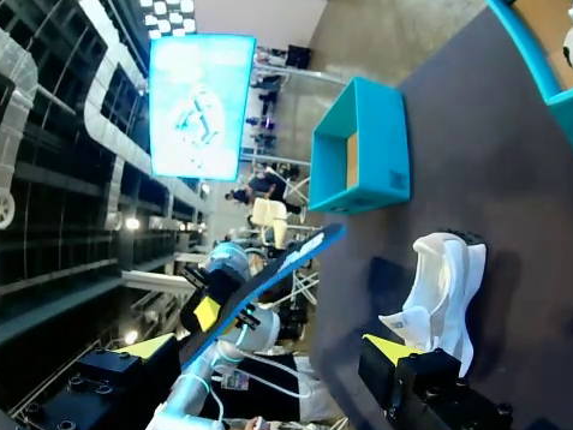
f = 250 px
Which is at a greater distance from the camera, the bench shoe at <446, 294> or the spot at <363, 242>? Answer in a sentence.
Of the bench shoe at <446, 294> and the spot at <363, 242>, the one farther from the camera is the spot at <363, 242>.
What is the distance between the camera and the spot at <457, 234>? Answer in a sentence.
The estimated depth of the spot at <457, 234> from the camera is 0.34 m.
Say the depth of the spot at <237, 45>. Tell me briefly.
The spot at <237, 45> is at a depth of 1.25 m.
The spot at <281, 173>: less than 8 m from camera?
yes
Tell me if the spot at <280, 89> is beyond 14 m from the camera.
no
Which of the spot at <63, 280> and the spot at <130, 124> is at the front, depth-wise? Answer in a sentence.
Of the spot at <63, 280> and the spot at <130, 124>, the shallower in depth is the spot at <63, 280>.
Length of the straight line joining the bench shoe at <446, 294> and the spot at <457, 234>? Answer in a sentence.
The direct distance between the bench shoe at <446, 294> and the spot at <457, 234> works out to 0.11 m.
